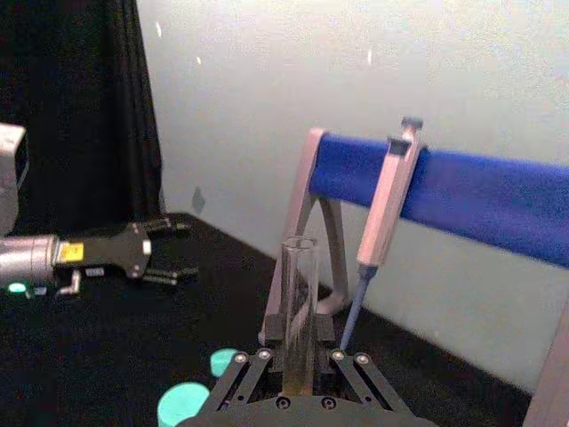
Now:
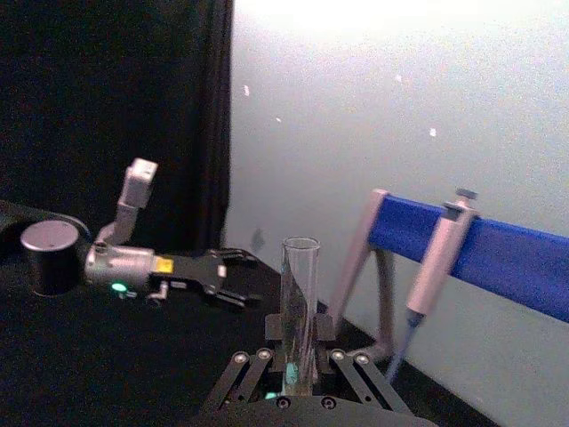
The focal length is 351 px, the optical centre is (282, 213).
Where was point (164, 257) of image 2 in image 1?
[71, 242]
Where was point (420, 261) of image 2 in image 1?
[367, 205]
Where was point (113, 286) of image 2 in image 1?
[10, 287]
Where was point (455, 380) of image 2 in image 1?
[413, 318]
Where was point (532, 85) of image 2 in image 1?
out of view
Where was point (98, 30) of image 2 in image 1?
out of view
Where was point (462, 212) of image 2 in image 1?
[409, 145]
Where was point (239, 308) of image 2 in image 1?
[171, 286]
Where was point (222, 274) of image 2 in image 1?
[147, 251]
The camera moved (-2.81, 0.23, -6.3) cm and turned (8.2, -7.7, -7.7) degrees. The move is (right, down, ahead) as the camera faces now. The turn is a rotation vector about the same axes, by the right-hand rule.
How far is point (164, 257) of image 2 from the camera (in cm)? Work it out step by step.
In image 1: (71, 242)
Lens distortion: small
With the camera's turn undone = (71, 242) rotated by (-8.2, 7.7, 7.7) degrees = (123, 265)
Parallax in x = 123 − 164 = -41 px
Pixels from centre = 123 − 282 = -159 px
Depth = (focal length × move right − pixels from centre × move ahead) / parallax = (351 × (-2.81) − (-159) × (-6.3)) / (-41) = (-986.31 − 1001.7) / (-41) = -1988.01 / (-41) = 48.5 cm
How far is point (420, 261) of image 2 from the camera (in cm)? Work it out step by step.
In image 1: (367, 205)
Lens distortion: small
With the camera's turn undone = (367, 205) rotated by (-8.2, 7.7, 7.7) degrees = (417, 272)
Parallax in y = 272 − 261 = 11 px
Pixels from centre = 272 − 213 = 59 px
Depth = (focal length × move down − pixels from centre × move ahead) / parallax = (351 × 0.23 − 59 × (-6.3)) / 11 = (80.73 − (-371.7)) / 11 = 452.43 / 11 = 41.1 cm
